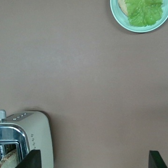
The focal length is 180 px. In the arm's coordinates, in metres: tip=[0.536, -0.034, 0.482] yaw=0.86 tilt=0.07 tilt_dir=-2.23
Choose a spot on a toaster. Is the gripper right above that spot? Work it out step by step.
Toaster: at (15, 142)
Where the gripper would land: (113, 97)
Offset right in the image ≈ -0.263 m
Offset up in the image ≈ -0.097 m
Image right, in the arm's axes = (cos(yaw), sin(yaw)) = (cos(0.86), sin(0.86)) = (0.652, 0.758)
Image up, in the arm's axes = (-sin(yaw), cos(yaw)) = (-0.758, 0.652)
Move = offset right · image right + offset up · image up = -0.263 · (0.652, 0.758) + (-0.097) · (-0.758, 0.652) = (-0.098, -0.263) m
New position = tip + move = (0.536, -0.034) + (-0.098, -0.263) = (0.438, -0.297) m
Distance to move = √((-0.098)² + (-0.263)²) = 0.281 m
Lined up (within 0.02 m)? 0.281 ≥ 0.02, so no
